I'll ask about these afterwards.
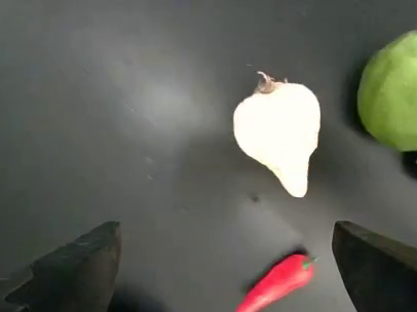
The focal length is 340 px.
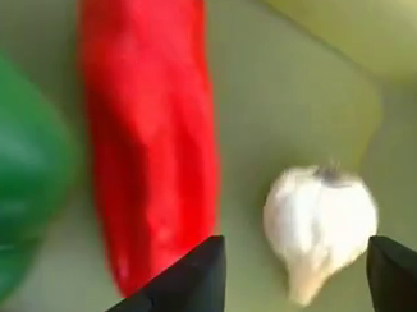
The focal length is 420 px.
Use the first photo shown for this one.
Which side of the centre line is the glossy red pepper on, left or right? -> right
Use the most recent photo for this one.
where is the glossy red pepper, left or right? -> left
